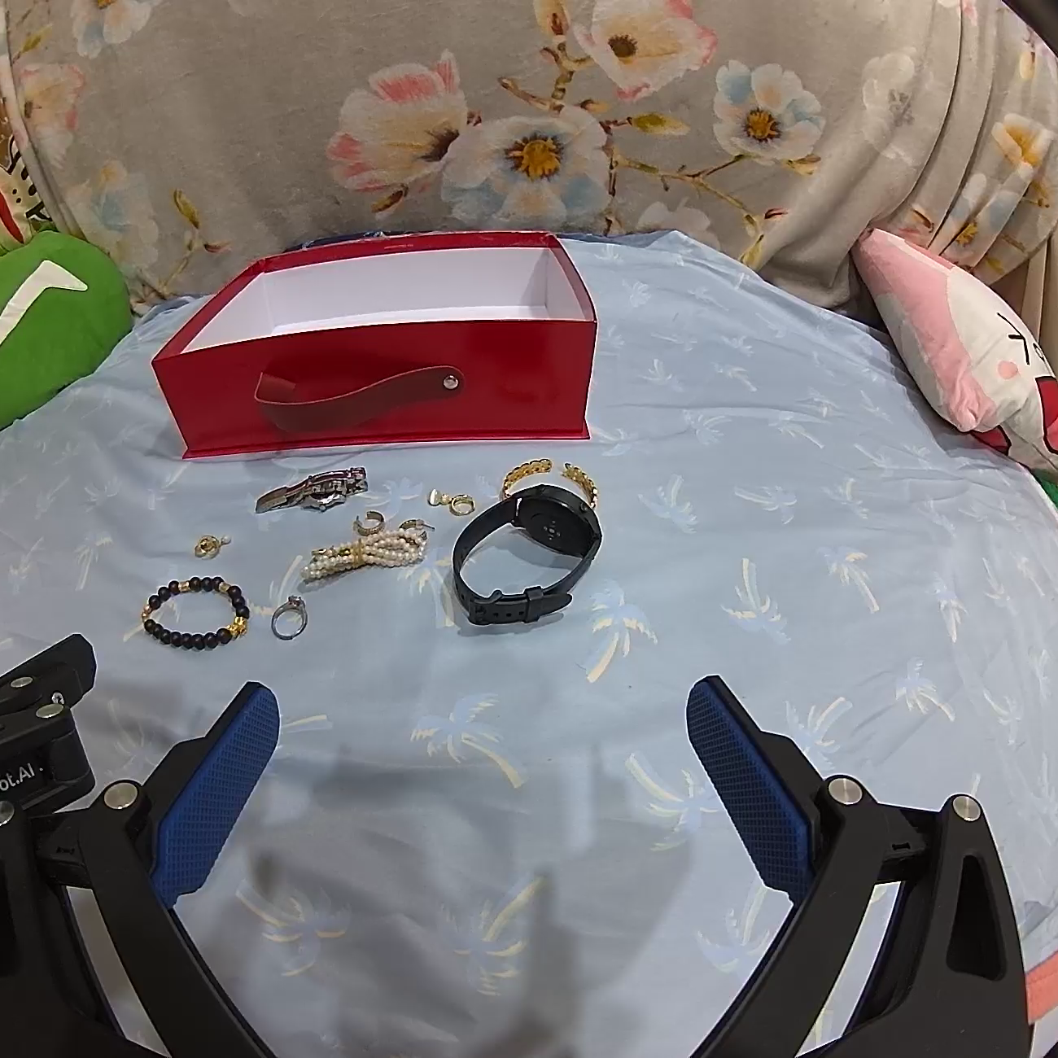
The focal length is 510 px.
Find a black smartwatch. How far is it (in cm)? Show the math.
Pixel: (552, 516)
Edges: (500, 502), (554, 612)
Apparent span = √((554 - 500)² + (612 - 502)²) = 123 px
Physical span ≈ 6.7 cm
Depth = focal length · physical span / apparent span = 510 · 6.7 / 123 = 27.8 cm
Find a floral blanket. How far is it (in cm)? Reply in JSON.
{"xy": [203, 167], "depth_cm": 44.6}
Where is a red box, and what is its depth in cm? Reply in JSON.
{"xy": [452, 336], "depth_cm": 30.3}
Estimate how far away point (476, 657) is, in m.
0.242
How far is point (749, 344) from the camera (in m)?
0.489
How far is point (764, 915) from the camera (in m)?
0.145
